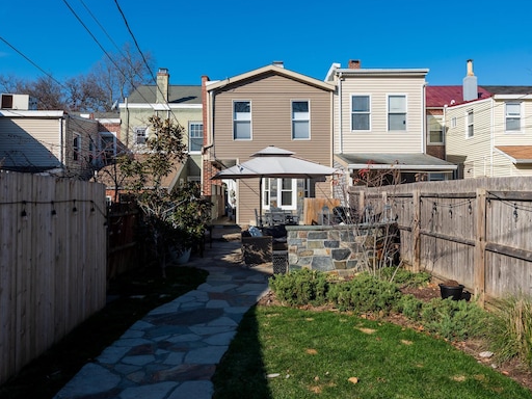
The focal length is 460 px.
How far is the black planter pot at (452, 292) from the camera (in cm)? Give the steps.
Edges: (439, 291), (463, 291)
Physical size ~ 32.0 cm
Apparent size = 463 - 439 = 24 px
Distance = focal length * physical size / apparent size = 460 * 32.0 / 24 = 613.3 cm
